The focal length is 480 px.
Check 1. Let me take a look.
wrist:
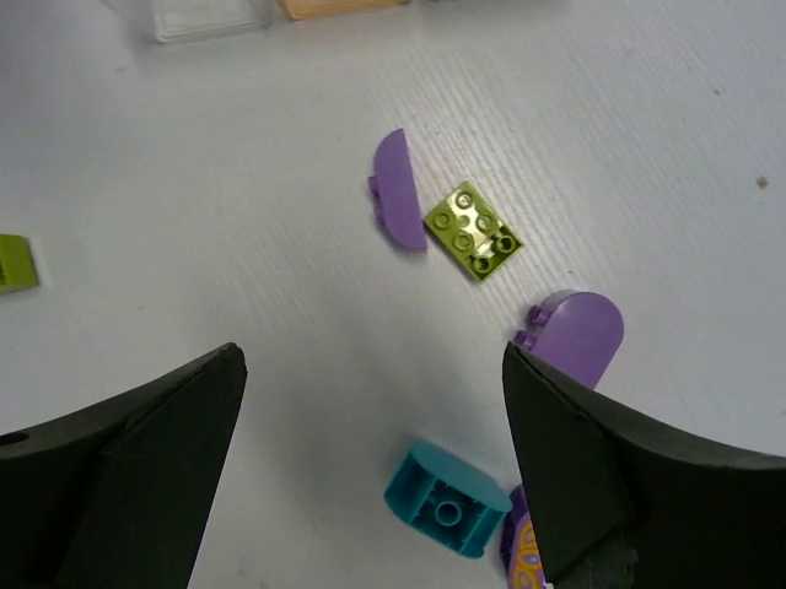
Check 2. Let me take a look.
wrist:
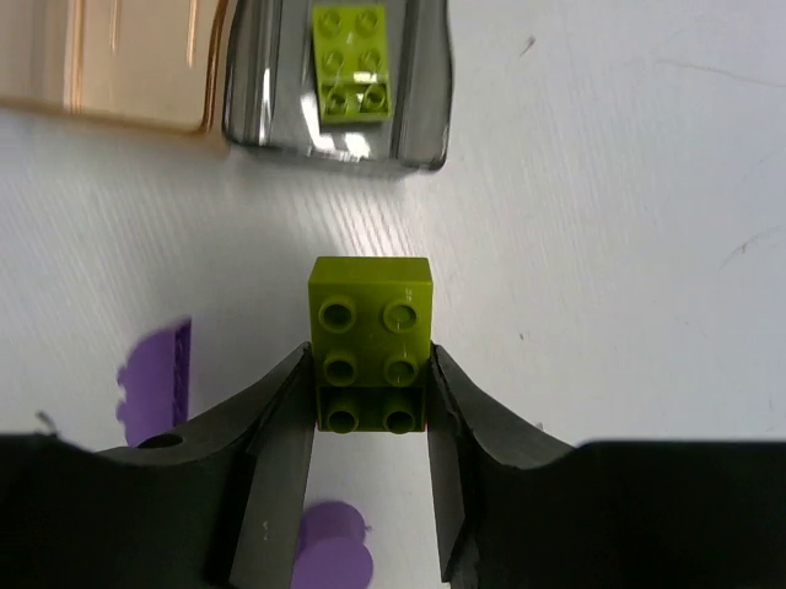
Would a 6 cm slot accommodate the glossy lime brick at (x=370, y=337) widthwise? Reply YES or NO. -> YES
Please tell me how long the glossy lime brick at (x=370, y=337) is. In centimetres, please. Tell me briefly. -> Maybe 5 cm.
